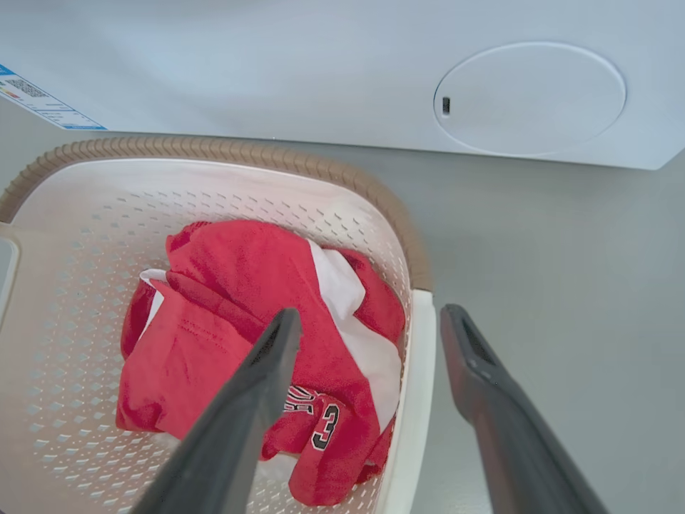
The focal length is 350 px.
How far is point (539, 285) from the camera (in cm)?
29.6
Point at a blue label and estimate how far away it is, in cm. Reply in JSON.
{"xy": [24, 92], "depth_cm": 30.7}
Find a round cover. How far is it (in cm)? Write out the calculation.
Position in the image: (529, 98)
Edges: (435, 98), (625, 98)
Size in pixels = 625 - 435 = 190 px
Real size ≈ 9.9 cm
Depth = focal length · real size / size in pixels = 350 · 9.9 / 190 = 18.2 cm
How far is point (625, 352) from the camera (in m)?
0.27
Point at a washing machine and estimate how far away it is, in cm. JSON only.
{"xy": [307, 65], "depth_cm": 20.0}
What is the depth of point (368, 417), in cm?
23.4
